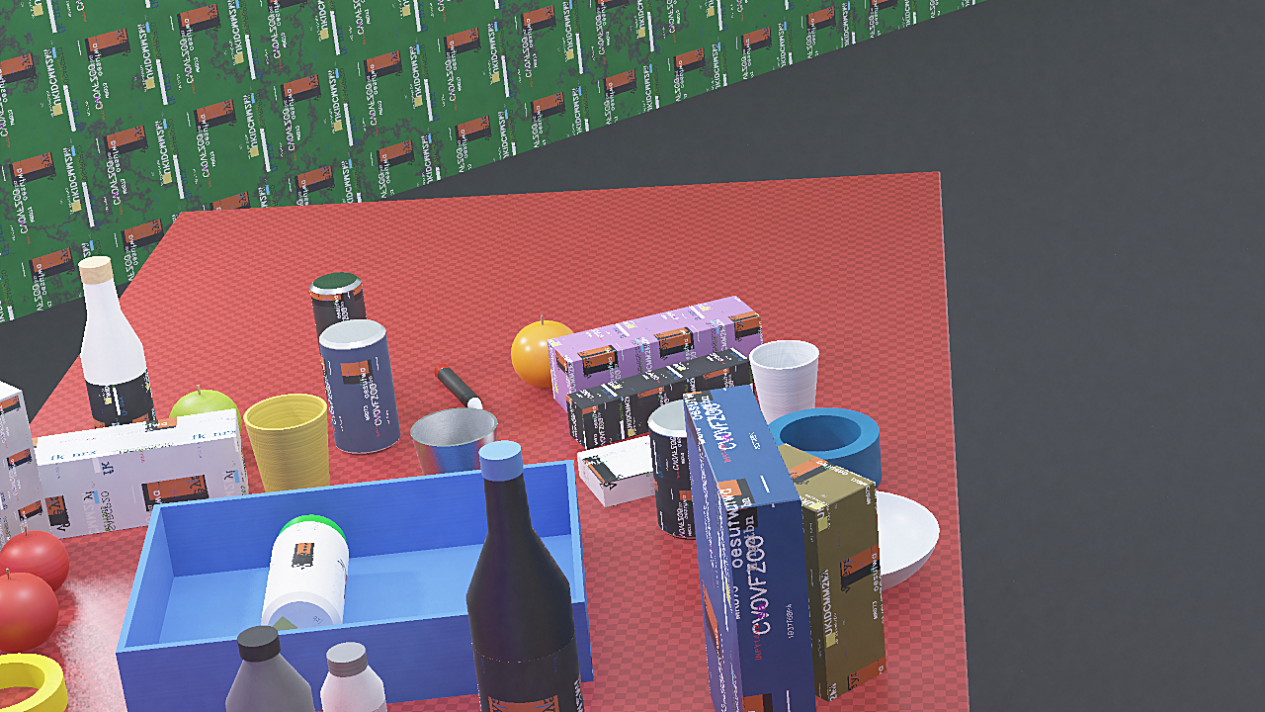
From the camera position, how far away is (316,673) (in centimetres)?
201.3

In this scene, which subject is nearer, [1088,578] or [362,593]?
[362,593]

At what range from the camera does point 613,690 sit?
79.31 inches

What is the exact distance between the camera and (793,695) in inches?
69.76

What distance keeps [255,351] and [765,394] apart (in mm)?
636

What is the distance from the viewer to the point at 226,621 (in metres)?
2.172

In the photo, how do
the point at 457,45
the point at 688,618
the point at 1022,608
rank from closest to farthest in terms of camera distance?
the point at 688,618, the point at 1022,608, the point at 457,45

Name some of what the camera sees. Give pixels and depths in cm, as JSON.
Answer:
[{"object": "jar", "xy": [306, 576], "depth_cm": 209.4}]

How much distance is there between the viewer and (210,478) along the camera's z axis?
2.350 m

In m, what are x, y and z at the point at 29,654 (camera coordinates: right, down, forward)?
(-0.514, 0.254, 2.108)

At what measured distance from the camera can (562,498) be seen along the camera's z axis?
224.5 cm

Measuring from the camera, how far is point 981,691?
3.267 m

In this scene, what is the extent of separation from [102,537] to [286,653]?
0.415 meters

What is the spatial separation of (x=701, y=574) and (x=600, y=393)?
1.722ft

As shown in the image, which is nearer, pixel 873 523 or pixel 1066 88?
pixel 873 523

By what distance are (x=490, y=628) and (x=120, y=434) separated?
0.717 metres

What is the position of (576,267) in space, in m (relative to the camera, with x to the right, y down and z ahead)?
(-0.065, -0.102, 2.862)

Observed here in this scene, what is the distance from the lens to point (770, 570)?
172.9cm
